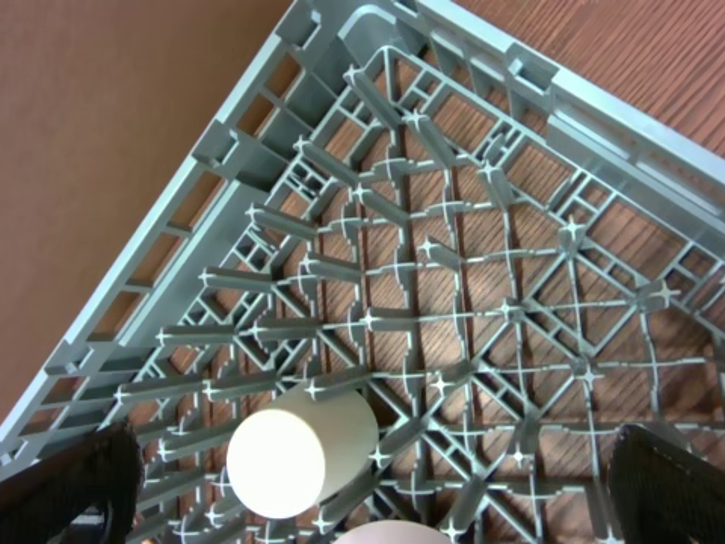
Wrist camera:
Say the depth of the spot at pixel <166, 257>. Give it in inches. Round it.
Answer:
14 inches.
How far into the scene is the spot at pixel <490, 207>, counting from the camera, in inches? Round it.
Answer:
13 inches.
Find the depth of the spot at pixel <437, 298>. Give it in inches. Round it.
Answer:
14 inches.
